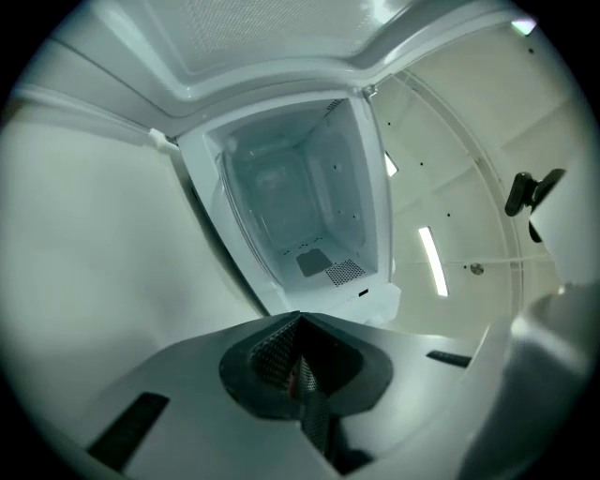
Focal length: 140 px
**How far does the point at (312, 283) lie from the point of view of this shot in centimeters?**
27.7 centimetres

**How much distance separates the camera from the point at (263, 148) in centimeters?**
29.6 centimetres

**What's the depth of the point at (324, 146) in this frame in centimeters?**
25.8 centimetres

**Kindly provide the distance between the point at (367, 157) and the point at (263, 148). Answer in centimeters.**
25.0 centimetres

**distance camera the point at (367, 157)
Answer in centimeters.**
15.6 centimetres

